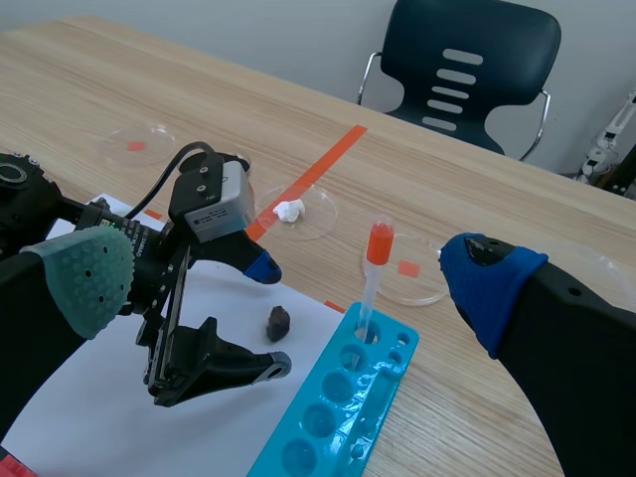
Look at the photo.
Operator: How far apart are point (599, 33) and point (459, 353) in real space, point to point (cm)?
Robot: The distance is about 115.6 centimetres.
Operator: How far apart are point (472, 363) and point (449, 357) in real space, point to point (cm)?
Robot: The distance is about 2.0 centimetres.
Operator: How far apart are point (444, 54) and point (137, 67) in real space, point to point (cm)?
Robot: The distance is about 78.8 centimetres.
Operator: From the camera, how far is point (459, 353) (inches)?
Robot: Somewhere near 13.4 inches.
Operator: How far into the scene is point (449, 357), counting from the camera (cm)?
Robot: Point (449, 357) sits about 33.6 centimetres away.
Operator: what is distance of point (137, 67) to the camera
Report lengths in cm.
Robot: Point (137, 67) sits about 65.0 centimetres away.
